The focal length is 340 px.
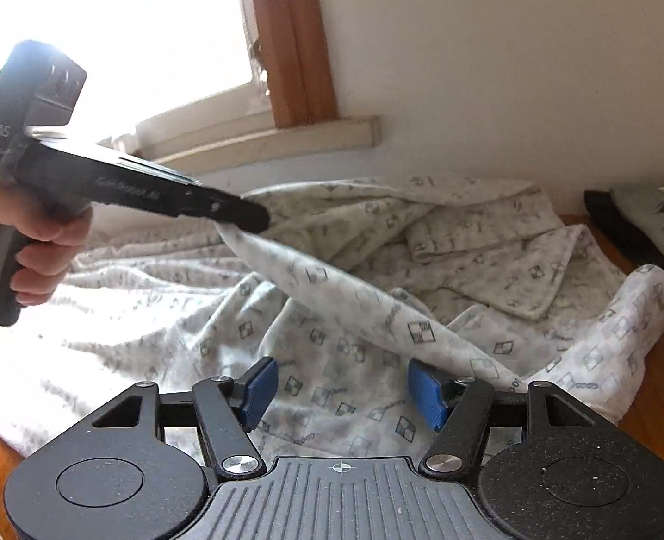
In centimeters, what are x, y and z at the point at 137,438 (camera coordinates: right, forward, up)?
(-4.1, 5.7, -3.4)

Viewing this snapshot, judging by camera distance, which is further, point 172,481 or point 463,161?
point 463,161

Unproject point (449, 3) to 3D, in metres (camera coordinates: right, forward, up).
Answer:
(0.109, 0.243, 0.257)

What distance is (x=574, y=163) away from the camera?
281 millimetres

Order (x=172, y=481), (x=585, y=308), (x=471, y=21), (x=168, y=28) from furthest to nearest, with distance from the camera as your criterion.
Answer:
(x=168, y=28) → (x=471, y=21) → (x=585, y=308) → (x=172, y=481)

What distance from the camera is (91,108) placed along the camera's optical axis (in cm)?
53.4

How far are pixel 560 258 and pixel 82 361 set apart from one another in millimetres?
367

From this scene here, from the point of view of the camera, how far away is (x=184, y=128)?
478mm

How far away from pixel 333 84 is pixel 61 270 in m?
0.29

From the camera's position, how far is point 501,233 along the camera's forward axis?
0.24m

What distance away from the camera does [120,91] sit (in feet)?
1.66

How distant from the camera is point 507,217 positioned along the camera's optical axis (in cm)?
25.0

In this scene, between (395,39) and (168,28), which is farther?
(168,28)

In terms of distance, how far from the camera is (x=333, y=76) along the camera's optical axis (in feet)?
1.01

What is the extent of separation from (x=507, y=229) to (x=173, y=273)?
294 mm

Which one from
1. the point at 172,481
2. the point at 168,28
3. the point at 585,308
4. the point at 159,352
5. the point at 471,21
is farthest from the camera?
the point at 168,28

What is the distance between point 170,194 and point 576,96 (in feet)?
1.19

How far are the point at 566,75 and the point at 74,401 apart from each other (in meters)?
0.50

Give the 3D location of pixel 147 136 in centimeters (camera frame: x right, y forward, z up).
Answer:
(-31.7, 49.9, 22.9)

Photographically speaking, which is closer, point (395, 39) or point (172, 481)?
point (172, 481)

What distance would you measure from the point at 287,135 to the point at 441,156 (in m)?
0.15

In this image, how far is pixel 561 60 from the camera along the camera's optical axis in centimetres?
23.6

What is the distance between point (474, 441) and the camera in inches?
2.37
